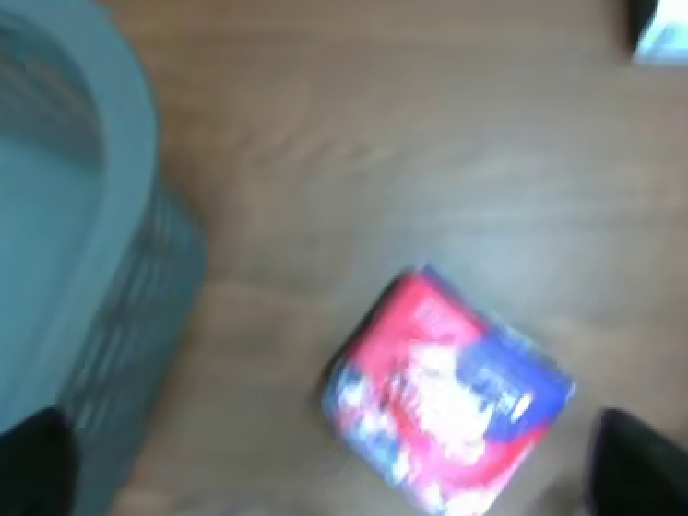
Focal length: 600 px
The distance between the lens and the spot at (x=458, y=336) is 40.2cm.
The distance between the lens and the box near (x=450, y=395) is 39.6cm.
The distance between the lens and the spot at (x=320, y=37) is 48.6cm.
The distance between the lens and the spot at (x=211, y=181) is 47.8cm.
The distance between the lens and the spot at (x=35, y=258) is 45.2cm.
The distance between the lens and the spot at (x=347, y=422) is 40.8cm.
